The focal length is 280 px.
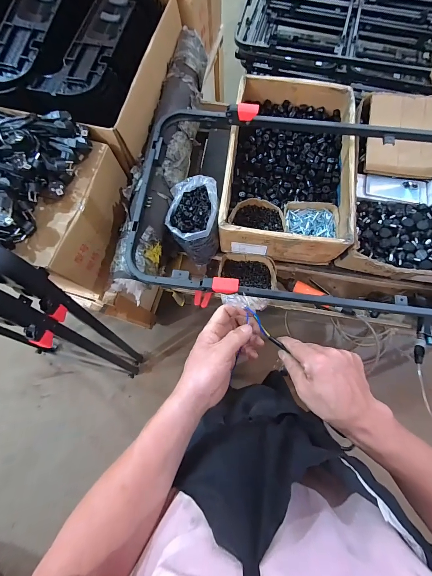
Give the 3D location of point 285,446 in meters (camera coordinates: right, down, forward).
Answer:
(0.087, 0.190, 0.363)

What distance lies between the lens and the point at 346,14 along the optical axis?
1339 millimetres

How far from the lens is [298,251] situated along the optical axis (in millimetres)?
742

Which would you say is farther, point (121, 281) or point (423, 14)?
point (423, 14)

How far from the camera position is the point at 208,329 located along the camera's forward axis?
1.429 feet

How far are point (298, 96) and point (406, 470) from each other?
96.0 centimetres

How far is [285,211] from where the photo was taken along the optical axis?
831mm

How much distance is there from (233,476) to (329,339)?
48.66 inches

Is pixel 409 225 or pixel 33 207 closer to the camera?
pixel 33 207

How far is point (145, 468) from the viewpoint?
0.384 meters

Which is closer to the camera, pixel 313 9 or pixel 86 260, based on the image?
pixel 86 260

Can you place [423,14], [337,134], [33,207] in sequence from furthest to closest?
[423,14], [337,134], [33,207]

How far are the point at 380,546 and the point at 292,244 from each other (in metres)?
0.560

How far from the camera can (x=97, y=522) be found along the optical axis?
0.354 m

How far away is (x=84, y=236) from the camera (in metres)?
0.691

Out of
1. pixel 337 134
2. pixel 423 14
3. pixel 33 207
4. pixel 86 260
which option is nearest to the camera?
pixel 33 207

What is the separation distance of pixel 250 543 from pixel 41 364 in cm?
150.6

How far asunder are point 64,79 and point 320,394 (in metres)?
0.873

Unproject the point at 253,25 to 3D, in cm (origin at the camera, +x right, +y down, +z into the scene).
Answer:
(19.7, -136.7, 132.6)

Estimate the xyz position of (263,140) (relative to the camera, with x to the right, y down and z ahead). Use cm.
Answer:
(15.4, -47.9, 86.0)

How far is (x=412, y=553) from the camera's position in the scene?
10.21 inches

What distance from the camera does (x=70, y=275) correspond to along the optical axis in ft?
2.324

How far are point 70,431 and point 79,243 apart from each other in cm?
124.6
